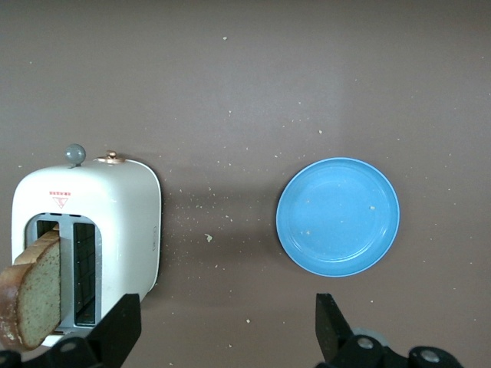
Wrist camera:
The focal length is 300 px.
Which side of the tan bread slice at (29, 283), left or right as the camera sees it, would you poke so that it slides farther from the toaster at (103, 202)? Right.
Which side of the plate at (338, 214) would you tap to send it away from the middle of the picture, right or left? Left.
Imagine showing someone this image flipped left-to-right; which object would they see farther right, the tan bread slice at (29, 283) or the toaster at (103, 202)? The tan bread slice.
